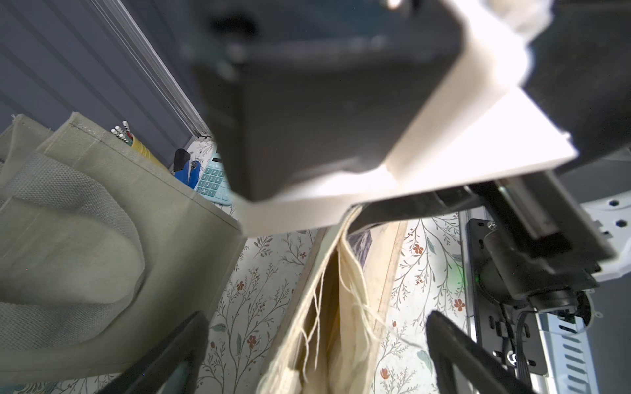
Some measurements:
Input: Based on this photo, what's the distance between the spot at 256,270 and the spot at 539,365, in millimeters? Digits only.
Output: 429
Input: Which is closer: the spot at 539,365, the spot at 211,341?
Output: spot at 539,365
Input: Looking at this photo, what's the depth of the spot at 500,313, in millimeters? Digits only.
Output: 317
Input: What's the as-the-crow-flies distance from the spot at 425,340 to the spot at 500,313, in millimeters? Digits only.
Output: 114
